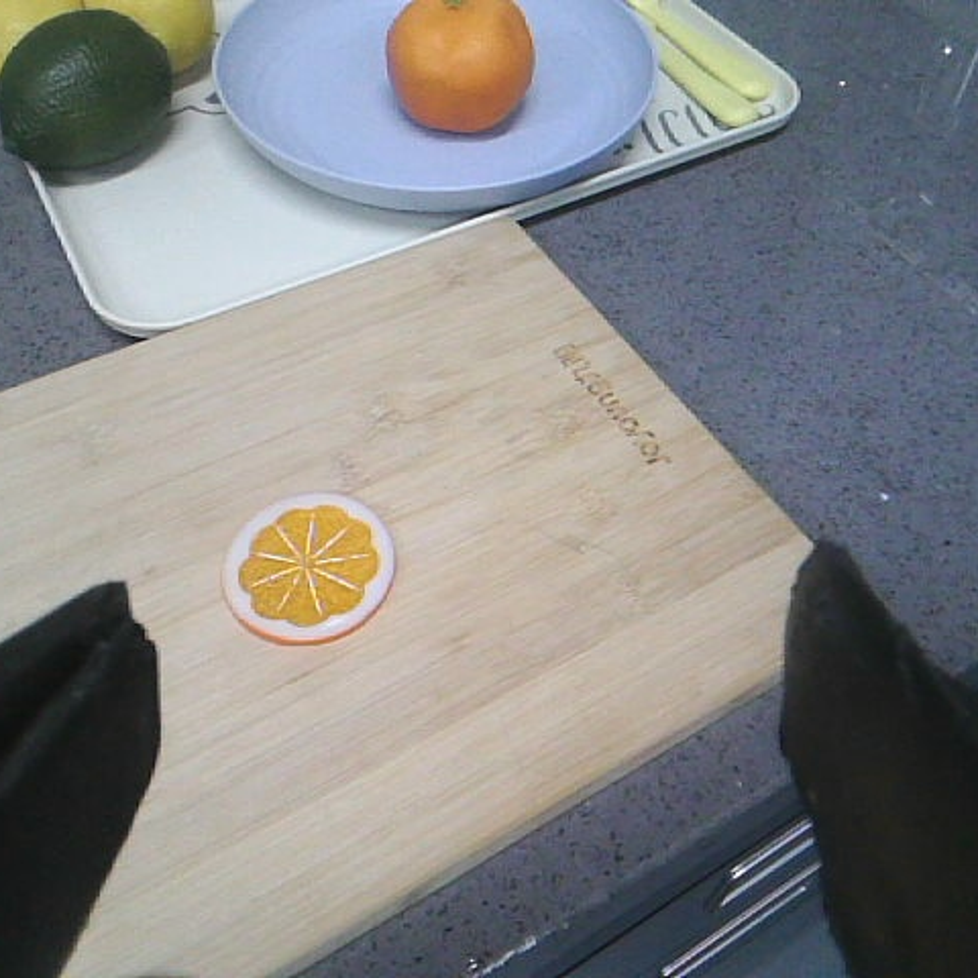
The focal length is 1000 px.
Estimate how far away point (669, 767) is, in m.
0.307
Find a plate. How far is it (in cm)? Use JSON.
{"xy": [300, 76], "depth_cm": 55.4}
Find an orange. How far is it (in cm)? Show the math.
Position in the image: (459, 51)
Opposite edges: (388, 66), (532, 66)
Apparent span = 532 − 388 = 144 px
Real span ≈ 7.1 cm
Depth = focal length × real span / apparent span = 1000 × 7.1 / 144 = 49.3 cm
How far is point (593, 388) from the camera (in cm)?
39.4
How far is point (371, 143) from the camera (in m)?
0.516
